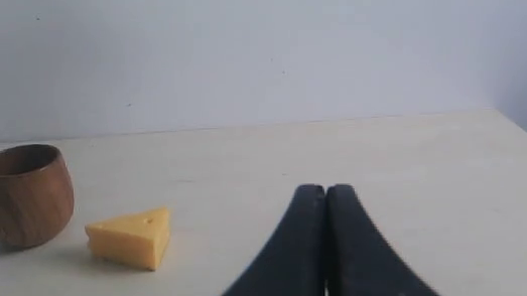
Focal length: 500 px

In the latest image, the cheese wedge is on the left.
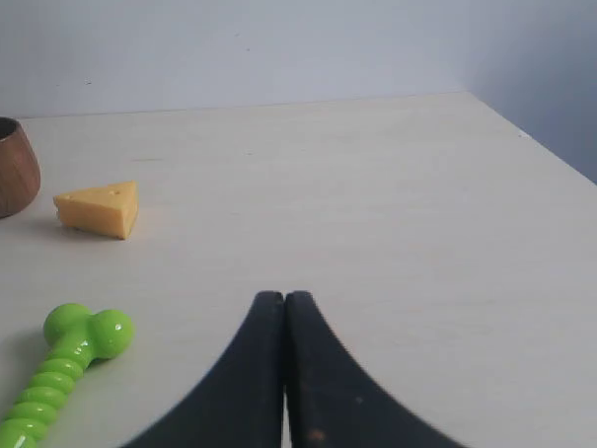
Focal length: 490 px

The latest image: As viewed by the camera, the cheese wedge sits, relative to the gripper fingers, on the left.
